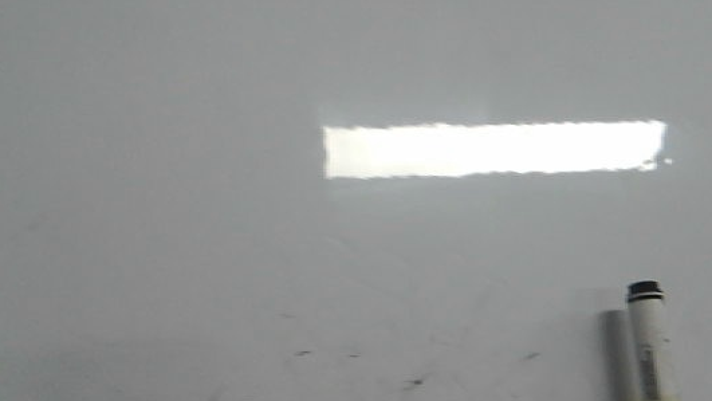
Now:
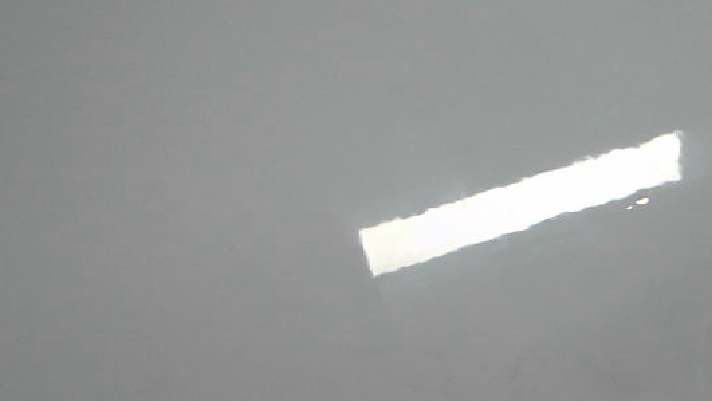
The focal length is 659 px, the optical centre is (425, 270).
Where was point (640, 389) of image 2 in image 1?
[600, 351]
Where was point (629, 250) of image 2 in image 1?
[629, 208]
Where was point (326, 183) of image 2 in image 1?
[331, 42]
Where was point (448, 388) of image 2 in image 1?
[408, 298]
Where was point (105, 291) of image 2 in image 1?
[50, 87]
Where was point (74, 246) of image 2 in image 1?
[25, 25]
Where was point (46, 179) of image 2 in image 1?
out of view
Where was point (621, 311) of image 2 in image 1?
[603, 268]
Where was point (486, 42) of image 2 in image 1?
out of view
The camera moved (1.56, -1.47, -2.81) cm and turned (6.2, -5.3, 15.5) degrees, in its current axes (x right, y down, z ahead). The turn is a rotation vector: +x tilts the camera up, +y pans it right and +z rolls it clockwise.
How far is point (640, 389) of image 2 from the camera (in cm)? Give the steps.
In image 1: (600, 351)
Lens distortion: small
Corrected for the turn = (600, 351) rotated by (-6.2, 5.3, -15.5) degrees = (696, 366)
Disparity in x = 696 - 640 = 56 px
Pixels from centre = 696 - 425 = 271 px
Depth = (focal length × move right - pixels from centre × move ahead) / disparity = (659 × 1.56 - 271 × (-2.81)) / 56 = (1028.04 - (-761.51)) / 56 = 1789.55 / 56 = 32.0 cm
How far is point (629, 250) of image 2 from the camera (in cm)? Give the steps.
In image 1: (629, 208)
Lens distortion: small
Corrected for the turn = (629, 208) rotated by (-6.2, 5.3, -15.5) degrees = (680, 216)
Disparity in x = 680 - 629 = 51 px
Pixels from centre = 680 - 425 = 255 px
Depth = (focal length × move right - pixels from centre × move ahead) / disparity = (659 × 1.56 - 255 × (-2.81)) / 51 = (1028.04 - (-716.55)) / 51 = 1744.59 / 51 = 34.2 cm
